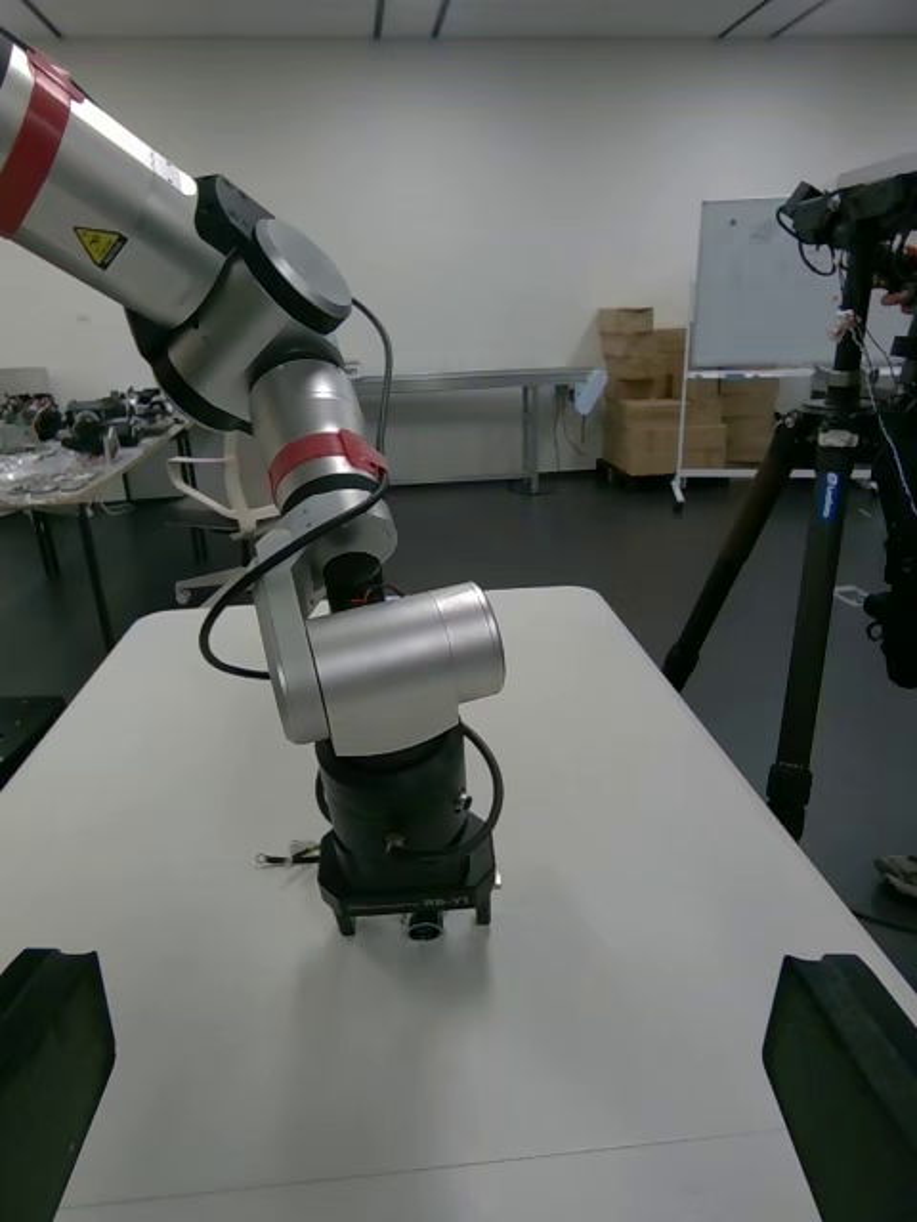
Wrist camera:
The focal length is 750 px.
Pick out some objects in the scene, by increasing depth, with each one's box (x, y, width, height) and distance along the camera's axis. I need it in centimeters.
- cluttered white table: [0, 588, 917, 634], 44.4 cm
- black camera tripod: [663, 244, 214, 596], 92.5 cm
- grey metal table: [0, 422, 189, 229], 209.4 cm
- cluttered white table: [0, 414, 191, 235], 230.8 cm
- clear plastic bag: [0, 443, 99, 63], 241.8 cm
- white chair: [166, 432, 113, 173], 280.7 cm
- whiteboard: [692, 197, 215, 173], 403.1 cm
- brown cardboard box: [598, 307, 55, 29], 447.9 cm
- brown cardboard box: [653, 328, 33, 29], 447.9 cm
- brown cardboard box: [718, 378, 63, 40], 450.0 cm
- brown cardboard box: [602, 332, 57, 29], 452.3 cm
- brown cardboard box: [606, 355, 65, 25], 455.1 cm
- brown cardboard box: [604, 412, 122, 63], 455.7 cm
- brown cardboard box: [608, 372, 63, 29], 459.1 cm
- grey metal table: [353, 369, 241, 126], 460.1 cm

